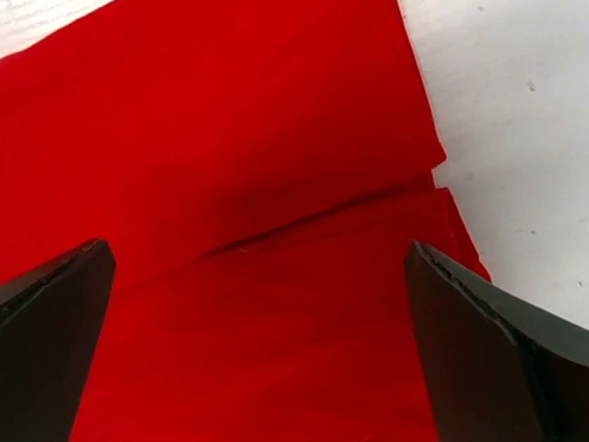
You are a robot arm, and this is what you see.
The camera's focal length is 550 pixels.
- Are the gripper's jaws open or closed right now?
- The gripper is open, with its two dark fingers far apart.
- Which has the lower depth value, the spot at (70, 412) or the spot at pixel (183, 241)?
- When the spot at (70, 412) and the spot at pixel (183, 241) are compared by distance to the camera, the closer is the spot at (70, 412).
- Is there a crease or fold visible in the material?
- Yes, there is.
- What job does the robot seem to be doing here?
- Handling cloth, perhaps folding or flattening it.
